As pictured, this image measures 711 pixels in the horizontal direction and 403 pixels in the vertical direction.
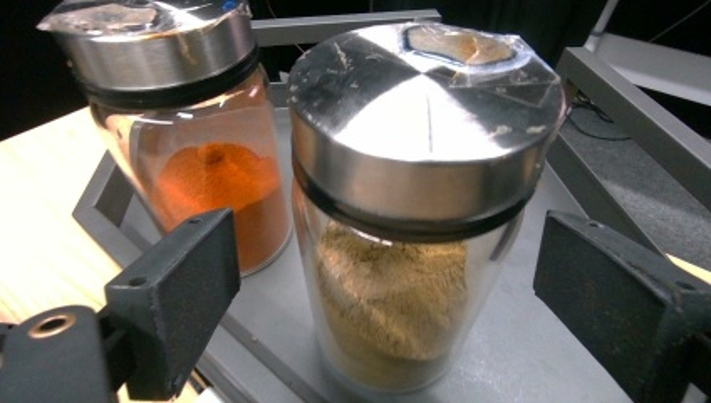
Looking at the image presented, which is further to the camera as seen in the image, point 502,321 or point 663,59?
point 663,59

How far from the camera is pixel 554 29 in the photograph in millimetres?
1696

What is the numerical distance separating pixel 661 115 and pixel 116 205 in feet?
0.868

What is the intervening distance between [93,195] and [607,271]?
209mm

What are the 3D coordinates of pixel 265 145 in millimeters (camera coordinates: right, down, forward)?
(-35, -22, 141)

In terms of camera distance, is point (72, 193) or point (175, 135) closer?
point (175, 135)

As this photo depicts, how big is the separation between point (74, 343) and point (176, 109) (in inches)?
2.95

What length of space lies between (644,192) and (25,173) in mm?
1766

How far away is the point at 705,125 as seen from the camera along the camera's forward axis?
5.231ft

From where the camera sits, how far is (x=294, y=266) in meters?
0.185

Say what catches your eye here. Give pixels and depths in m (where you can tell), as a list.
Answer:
- tan jar (420,227)
- orange-red jar (197,126): 0.115 m

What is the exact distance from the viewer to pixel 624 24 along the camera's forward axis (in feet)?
4.896

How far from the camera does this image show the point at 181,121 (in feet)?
0.369

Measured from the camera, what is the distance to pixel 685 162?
0.474ft

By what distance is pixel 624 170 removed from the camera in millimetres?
1474

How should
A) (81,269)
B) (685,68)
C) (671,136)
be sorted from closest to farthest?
(671,136)
(81,269)
(685,68)

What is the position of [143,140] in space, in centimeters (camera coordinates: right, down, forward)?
(-6.6, -1.9, 11.4)

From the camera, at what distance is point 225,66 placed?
0.111 metres
